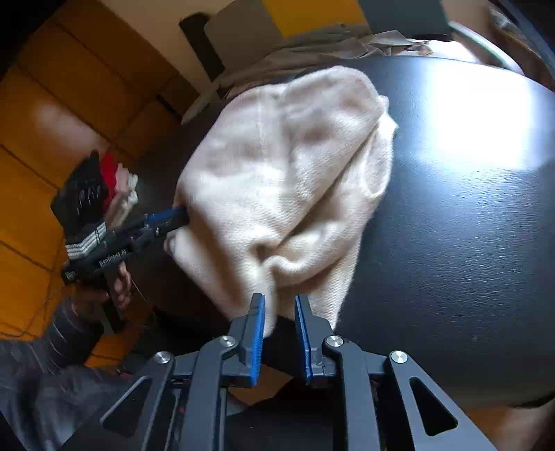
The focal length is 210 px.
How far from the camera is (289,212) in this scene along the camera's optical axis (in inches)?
5.64

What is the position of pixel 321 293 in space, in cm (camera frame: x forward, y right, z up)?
(14.3, 3.0, -3.6)

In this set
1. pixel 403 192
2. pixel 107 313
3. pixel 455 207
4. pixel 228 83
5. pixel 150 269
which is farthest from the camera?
pixel 228 83

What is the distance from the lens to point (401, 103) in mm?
186

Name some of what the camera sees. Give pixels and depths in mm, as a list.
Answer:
- seat (451, 226): 118 mm

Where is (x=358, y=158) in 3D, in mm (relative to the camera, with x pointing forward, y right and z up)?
(140, 60, 62)

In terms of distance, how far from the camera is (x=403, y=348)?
0.345 feet

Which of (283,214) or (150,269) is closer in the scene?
(283,214)

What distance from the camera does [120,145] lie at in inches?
34.77

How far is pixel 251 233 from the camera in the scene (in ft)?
0.46

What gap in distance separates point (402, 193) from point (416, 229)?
3.5 cm

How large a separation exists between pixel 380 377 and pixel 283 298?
10.2cm

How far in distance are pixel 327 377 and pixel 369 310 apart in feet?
0.27

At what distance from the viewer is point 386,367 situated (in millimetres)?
61

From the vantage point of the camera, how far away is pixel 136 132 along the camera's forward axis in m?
0.94

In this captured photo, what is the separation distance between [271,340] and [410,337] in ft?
0.34

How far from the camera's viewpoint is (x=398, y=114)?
18.3 centimetres

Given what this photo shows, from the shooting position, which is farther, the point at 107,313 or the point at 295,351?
the point at 107,313
